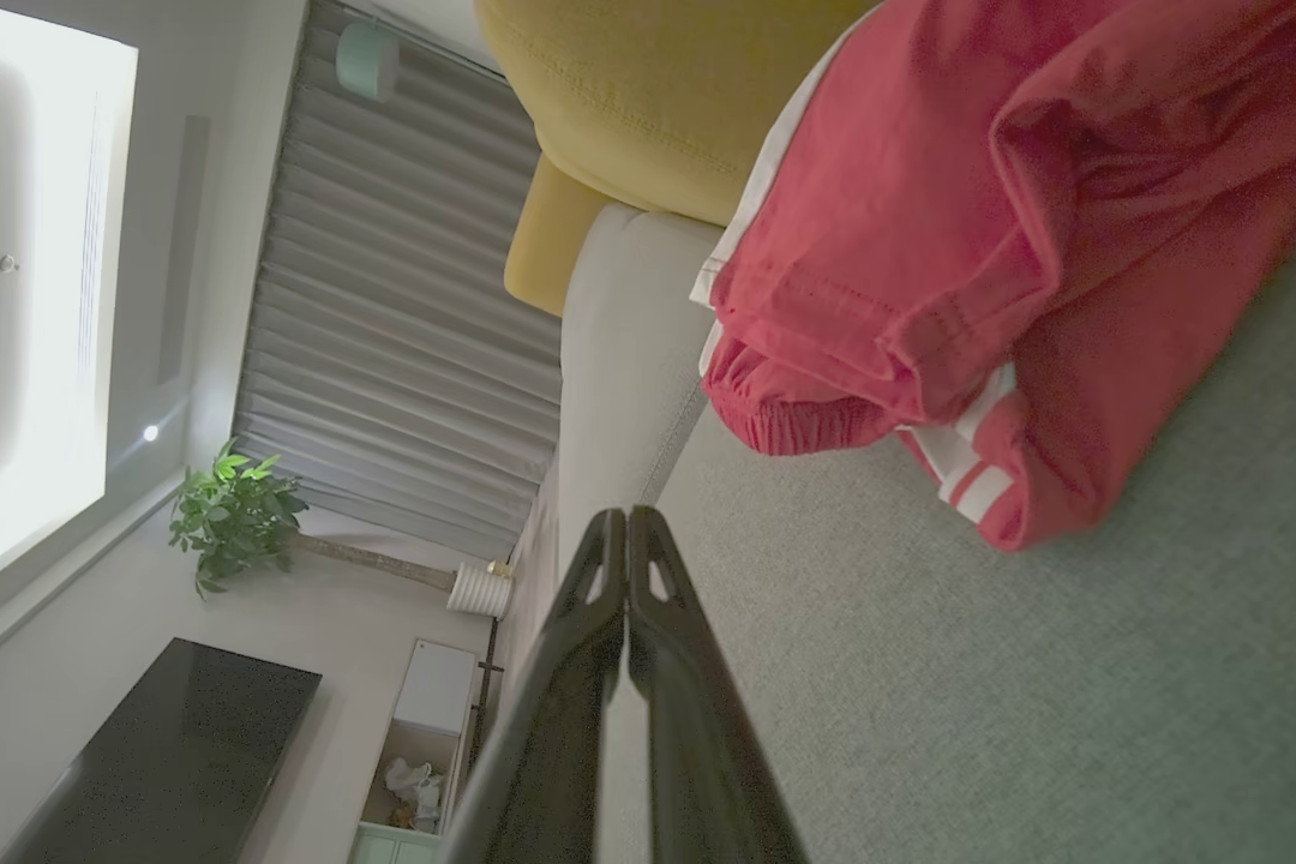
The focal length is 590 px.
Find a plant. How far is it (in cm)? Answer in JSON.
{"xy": [237, 522], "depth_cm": 326.7}
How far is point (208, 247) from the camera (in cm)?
344.2
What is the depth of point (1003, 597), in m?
0.164
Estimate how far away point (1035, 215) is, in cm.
12.3
